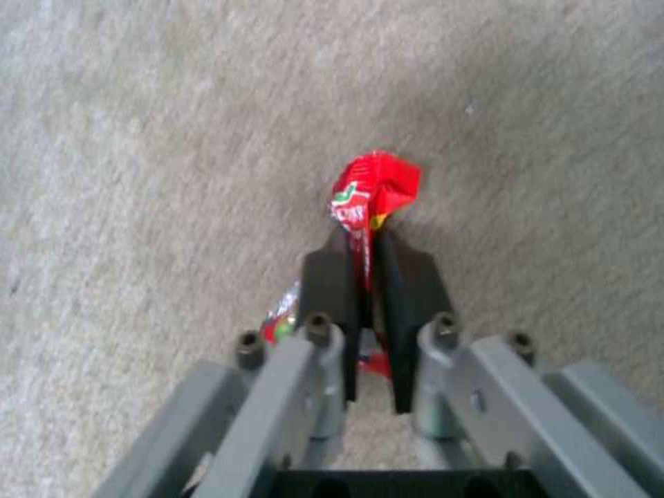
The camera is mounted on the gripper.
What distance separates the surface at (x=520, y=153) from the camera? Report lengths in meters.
0.13 meters

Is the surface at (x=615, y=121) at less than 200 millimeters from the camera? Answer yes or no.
yes

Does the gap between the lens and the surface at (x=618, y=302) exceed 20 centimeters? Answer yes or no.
no

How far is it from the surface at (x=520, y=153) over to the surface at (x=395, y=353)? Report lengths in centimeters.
8 centimeters

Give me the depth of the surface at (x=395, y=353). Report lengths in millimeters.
101 millimeters

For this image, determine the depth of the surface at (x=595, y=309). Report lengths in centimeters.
13 centimeters

